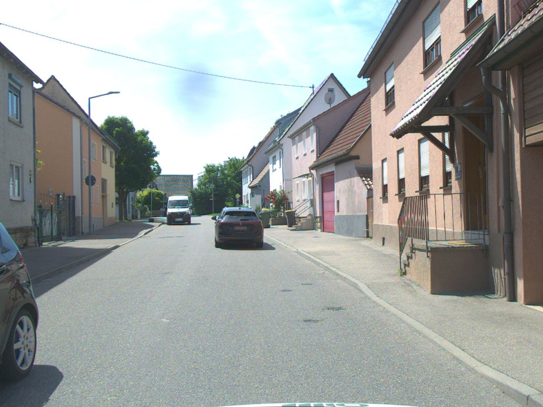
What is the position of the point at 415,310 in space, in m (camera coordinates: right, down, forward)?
(2.01, 1.43, 7.57)

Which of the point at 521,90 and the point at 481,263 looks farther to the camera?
the point at 481,263

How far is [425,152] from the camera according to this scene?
514 inches

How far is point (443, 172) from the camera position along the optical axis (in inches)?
453

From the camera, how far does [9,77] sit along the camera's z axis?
19.6 m

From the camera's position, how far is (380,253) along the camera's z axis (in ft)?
49.6

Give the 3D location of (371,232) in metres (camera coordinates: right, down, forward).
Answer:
(4.02, 1.10, 21.80)

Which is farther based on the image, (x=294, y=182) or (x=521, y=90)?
(x=294, y=182)

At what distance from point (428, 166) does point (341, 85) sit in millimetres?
29086

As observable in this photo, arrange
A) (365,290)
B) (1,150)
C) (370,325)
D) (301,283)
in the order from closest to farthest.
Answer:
(370,325), (365,290), (301,283), (1,150)

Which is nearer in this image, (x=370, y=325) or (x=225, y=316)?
(x=370, y=325)

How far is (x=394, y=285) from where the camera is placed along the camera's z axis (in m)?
9.59

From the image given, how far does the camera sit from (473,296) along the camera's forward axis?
8253 mm

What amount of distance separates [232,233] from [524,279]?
41.5ft

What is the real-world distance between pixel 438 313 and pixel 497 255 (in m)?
2.08

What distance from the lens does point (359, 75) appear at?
20.1 m

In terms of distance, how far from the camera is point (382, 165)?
728 inches

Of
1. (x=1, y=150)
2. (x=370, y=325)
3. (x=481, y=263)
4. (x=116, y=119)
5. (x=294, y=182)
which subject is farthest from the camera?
(x=116, y=119)

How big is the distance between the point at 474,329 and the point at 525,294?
6.55 feet

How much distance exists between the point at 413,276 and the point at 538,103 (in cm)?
397

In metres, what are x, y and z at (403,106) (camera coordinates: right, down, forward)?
(3.69, -2.59, 15.20)

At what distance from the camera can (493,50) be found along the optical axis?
813 centimetres

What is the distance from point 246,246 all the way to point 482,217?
1232 centimetres
